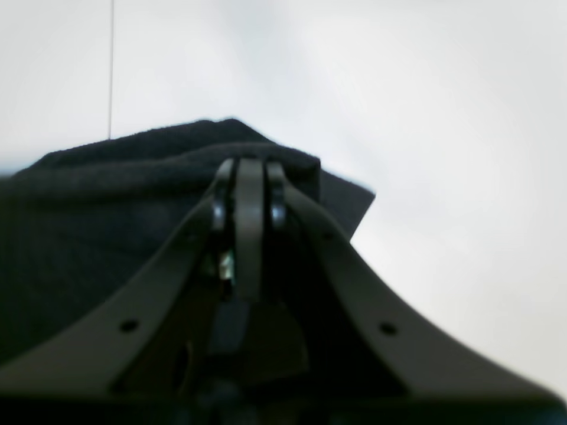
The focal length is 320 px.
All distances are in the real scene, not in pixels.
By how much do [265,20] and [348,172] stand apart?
0.10 meters

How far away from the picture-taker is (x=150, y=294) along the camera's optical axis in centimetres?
6.4

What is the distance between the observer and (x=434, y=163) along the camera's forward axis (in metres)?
0.19

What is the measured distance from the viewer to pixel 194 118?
195 mm

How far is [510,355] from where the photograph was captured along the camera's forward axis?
178mm

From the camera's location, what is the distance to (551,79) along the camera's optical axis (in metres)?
0.19

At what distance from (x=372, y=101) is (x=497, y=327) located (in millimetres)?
139

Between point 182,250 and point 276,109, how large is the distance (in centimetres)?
13.6

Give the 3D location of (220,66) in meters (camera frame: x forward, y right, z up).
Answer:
(0.197, -0.039, 0.090)

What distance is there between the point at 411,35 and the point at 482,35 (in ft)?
0.12

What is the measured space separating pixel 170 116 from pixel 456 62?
169 millimetres

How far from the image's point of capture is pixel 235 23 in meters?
0.20

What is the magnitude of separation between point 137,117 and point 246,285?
0.15 metres

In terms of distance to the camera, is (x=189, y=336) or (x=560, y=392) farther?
(x=560, y=392)

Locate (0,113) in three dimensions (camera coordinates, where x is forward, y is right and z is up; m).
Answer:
(0.202, -0.192, 0.067)

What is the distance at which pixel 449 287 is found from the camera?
0.18 m

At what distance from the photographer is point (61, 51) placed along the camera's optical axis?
0.20 m

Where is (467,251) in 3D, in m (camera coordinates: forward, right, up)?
(0.183, 0.098, -0.021)

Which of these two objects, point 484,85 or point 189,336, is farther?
point 484,85

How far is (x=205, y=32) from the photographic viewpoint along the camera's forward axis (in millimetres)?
198

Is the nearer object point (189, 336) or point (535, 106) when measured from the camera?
point (189, 336)
